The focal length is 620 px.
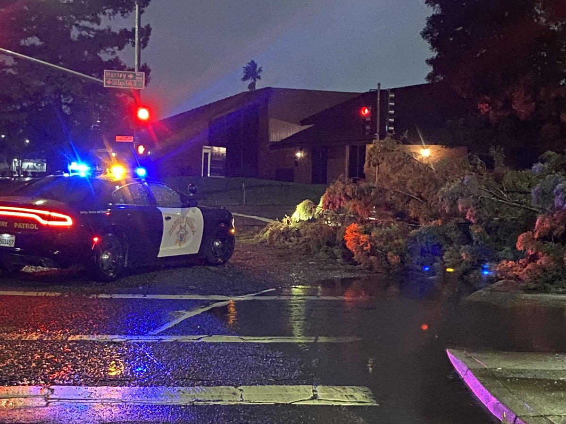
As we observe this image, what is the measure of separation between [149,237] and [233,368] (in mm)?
4432

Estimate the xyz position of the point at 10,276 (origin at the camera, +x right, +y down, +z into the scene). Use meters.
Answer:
(-4.14, 0.98, 9.47)

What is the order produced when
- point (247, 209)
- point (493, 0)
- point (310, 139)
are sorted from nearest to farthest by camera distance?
point (493, 0), point (247, 209), point (310, 139)

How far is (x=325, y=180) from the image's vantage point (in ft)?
121

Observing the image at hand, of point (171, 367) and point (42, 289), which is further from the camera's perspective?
point (42, 289)

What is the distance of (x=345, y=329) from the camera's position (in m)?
7.19

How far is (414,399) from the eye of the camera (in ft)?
16.8

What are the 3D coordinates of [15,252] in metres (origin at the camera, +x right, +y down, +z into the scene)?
(-3.67, 0.55, 8.54)

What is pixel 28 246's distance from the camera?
8477 mm

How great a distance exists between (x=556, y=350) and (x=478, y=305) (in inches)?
84.3

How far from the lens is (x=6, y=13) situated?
34500mm

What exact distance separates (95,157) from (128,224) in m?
23.4

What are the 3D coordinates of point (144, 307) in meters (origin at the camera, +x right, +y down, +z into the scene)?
(-1.74, 1.20, 7.81)

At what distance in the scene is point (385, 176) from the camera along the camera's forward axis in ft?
42.5

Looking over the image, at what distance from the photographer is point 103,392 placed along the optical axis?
504 cm

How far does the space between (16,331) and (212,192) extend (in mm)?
27484

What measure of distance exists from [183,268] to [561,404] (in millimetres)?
7116

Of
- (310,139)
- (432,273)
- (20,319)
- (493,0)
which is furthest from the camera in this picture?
(310,139)

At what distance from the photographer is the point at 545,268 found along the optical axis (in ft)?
31.1

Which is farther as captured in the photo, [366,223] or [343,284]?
[366,223]

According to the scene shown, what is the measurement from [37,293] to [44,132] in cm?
3326

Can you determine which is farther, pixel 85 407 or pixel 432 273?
pixel 432 273

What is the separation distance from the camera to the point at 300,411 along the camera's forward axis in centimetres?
477
